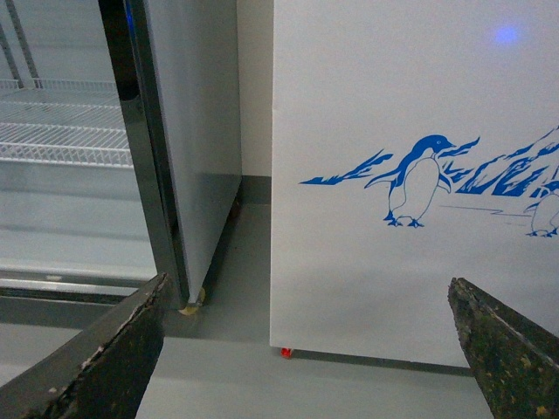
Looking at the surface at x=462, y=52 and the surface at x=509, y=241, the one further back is the surface at x=509, y=241.
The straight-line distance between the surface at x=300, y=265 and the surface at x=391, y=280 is five inches.
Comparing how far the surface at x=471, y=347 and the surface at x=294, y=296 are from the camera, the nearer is the surface at x=471, y=347.
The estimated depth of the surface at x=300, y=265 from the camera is eighteen inches.
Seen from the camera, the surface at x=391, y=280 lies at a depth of eighteen inches.
